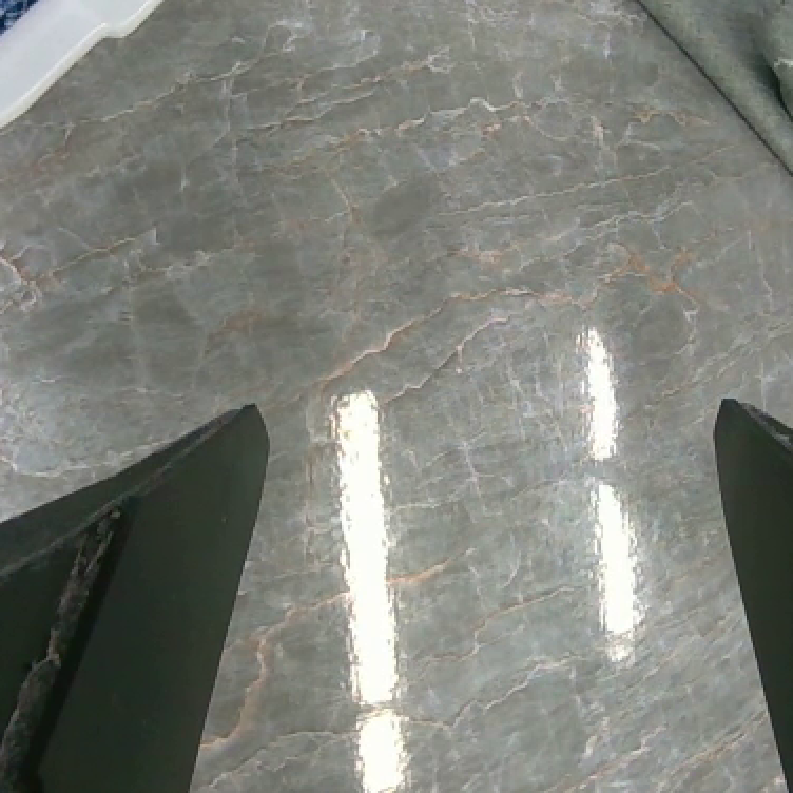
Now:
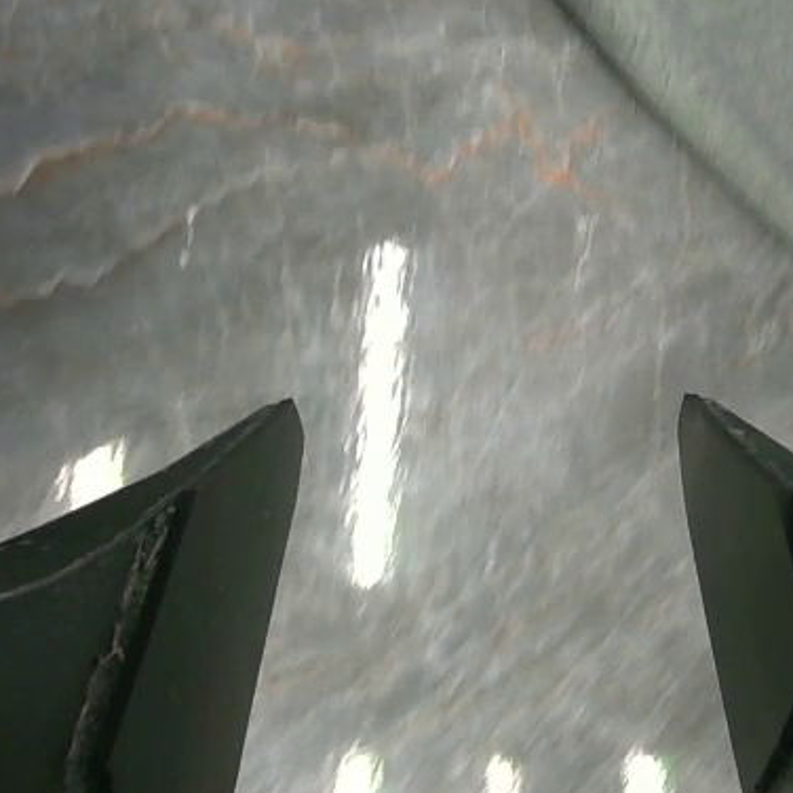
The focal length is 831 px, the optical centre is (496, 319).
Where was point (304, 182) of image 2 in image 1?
[513, 321]
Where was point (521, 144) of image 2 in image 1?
[638, 273]
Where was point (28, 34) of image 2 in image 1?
[382, 278]
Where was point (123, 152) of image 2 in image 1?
[426, 323]
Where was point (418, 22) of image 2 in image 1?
[564, 220]
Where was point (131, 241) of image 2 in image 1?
[434, 365]
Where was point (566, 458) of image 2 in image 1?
[700, 465]
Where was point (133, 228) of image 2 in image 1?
[434, 359]
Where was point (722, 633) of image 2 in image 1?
on the gripper
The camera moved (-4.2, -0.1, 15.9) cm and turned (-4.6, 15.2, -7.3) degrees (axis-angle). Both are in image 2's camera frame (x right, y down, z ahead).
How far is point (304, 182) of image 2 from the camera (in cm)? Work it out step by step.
Same point in image 1: (513, 321)
Lens distortion: small
Corrected for the turn = (513, 321) rotated by (4.6, -15.2, 7.3) degrees = (293, 241)
Parallax in y = 241 - 182 = 59 px
Pixels from centre = 241 - 319 = -78 px
Depth = (focal length * move down - pixels from centre * move ahead) / parallax = (831 * (-0.1) - (-78) * 15.9) / 59 = (-83.1 - (-1240.2)) / 59 = 1157.1 / 59 = 19.6 cm
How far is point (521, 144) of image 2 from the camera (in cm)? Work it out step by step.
Same point in image 1: (638, 273)
Lens distortion: small
Corrected for the turn = (638, 273) rotated by (4.6, -15.2, 7.3) degrees = (426, 211)
Parallax in x = 426 - 521 = -95 px
Pixels from centre = 426 - 496 = -70 px
Depth = (focal length * move right - pixels from centre * move ahead) / parallax = (831 * (-4.2) - (-70) * 15.9) / (-95) = (-3490.2 - (-1113)) / (-95) = -2377.2 / (-95) = 25.0 cm
